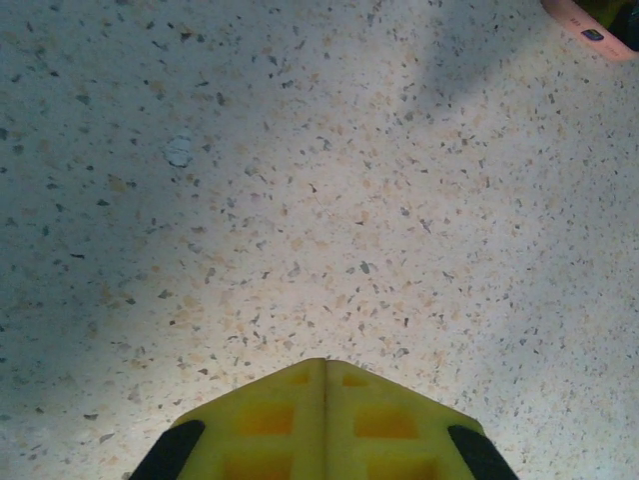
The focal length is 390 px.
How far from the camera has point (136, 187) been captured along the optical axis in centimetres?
10.6

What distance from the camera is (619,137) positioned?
20.4 centimetres

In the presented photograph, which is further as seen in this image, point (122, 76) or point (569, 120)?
point (569, 120)

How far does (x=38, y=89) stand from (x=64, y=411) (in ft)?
0.27

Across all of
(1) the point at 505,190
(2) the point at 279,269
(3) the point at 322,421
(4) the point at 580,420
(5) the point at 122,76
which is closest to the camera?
(3) the point at 322,421

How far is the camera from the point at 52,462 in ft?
0.33

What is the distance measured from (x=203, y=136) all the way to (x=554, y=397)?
8.15 inches

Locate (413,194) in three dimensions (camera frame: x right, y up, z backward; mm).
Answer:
(36, 17, -147)

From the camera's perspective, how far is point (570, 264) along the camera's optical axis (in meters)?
0.19

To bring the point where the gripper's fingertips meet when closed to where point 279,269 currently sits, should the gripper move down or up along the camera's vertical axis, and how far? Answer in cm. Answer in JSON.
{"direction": "up", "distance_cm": 2.5}

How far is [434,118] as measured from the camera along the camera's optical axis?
0.488ft

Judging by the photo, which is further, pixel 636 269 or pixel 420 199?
pixel 636 269

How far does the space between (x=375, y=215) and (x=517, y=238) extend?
78 millimetres

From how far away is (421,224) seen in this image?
0.15 meters

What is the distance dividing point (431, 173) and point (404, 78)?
3.6 cm

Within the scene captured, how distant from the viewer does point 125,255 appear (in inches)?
4.16

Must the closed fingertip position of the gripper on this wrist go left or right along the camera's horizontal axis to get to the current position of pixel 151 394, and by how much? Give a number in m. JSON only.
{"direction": "left", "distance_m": 0.050}

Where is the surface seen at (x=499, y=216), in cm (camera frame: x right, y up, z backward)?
(7.8, 1.0, -16.8)

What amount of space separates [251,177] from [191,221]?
0.02 m

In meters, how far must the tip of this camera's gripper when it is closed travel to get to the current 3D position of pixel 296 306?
0.04

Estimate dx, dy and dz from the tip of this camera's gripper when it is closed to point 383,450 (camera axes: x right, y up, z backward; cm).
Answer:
(0.8, 0.4, 3.7)

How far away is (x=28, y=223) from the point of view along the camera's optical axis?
0.313 ft

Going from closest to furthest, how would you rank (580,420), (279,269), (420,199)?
(279,269) < (420,199) < (580,420)

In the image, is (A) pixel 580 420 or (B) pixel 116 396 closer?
(B) pixel 116 396

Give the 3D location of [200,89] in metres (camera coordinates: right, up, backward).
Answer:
(-0.034, 0.043, -0.111)

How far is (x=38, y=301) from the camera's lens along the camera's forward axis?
0.320 ft

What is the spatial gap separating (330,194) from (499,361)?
0.375 ft
